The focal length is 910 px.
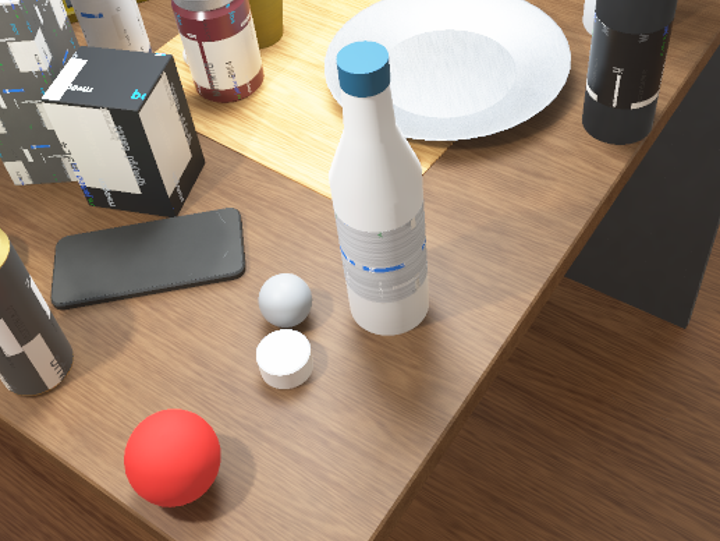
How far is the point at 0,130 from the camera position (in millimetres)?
753

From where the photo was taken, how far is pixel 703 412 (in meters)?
1.476

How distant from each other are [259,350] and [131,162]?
195 millimetres

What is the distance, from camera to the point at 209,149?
0.812 m

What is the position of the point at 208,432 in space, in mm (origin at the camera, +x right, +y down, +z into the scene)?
(-96, 102, 578)

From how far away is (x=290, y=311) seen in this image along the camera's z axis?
2.143 feet

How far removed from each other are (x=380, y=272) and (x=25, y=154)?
35.8cm

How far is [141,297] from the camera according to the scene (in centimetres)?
71.1

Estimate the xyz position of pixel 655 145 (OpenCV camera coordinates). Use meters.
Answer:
(0.435, -0.184, 1.328)

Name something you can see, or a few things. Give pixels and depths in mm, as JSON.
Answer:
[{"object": "ball", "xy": [171, 458], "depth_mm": 557}, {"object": "phone", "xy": [148, 258], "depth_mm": 725}, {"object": "plate", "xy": [460, 59], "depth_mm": 851}, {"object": "box", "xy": [7, 52], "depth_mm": 691}]

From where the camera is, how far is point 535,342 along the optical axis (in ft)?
5.213

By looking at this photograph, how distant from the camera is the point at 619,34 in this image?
0.685 meters

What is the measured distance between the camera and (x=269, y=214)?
0.755 metres
